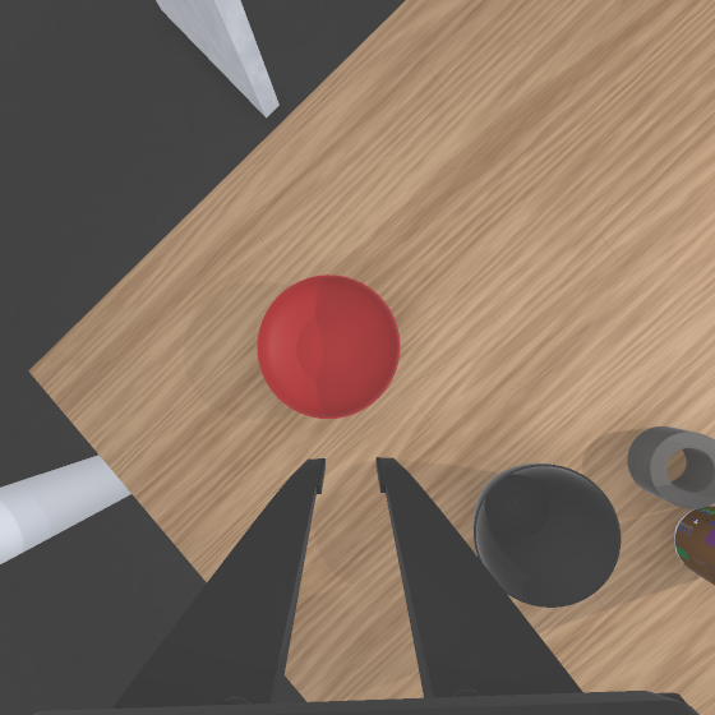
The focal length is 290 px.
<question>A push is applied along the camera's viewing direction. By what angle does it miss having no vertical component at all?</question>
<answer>Approximately 86°</answer>
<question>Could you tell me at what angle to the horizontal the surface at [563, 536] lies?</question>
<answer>Approximately 58°</answer>
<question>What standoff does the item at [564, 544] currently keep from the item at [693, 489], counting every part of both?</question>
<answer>Approximately 53 millimetres</answer>
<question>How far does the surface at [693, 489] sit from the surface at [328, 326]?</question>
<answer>Approximately 294 millimetres</answer>
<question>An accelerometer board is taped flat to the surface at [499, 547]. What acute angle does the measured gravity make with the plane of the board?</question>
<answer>Approximately 32°</answer>
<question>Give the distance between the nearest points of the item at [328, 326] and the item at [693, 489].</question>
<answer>Approximately 193 millimetres</answer>
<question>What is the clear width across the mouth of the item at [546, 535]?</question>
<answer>Approximately 87 millimetres</answer>
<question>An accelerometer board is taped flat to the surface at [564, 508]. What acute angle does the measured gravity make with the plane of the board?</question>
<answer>Approximately 33°</answer>
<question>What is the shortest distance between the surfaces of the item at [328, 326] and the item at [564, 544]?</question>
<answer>Approximately 92 millimetres</answer>
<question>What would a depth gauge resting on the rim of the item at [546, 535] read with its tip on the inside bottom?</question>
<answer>Approximately 38 millimetres</answer>
